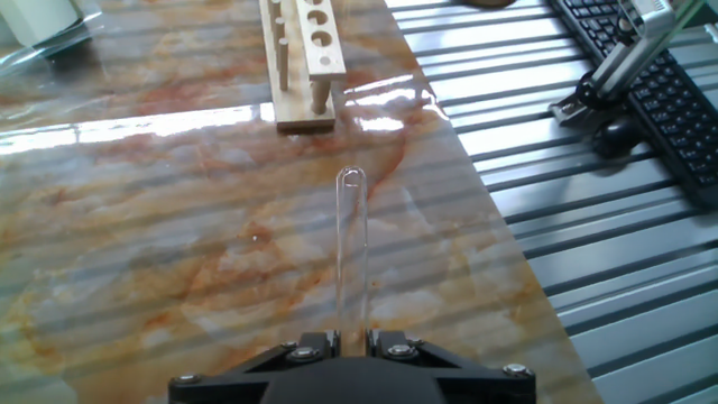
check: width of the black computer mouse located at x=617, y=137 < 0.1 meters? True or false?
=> True
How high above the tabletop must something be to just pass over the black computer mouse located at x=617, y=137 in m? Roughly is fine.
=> 0.03 meters
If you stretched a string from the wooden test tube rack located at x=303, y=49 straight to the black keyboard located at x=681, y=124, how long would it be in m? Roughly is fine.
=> 0.46 meters
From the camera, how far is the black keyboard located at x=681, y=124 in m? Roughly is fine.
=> 0.61 meters
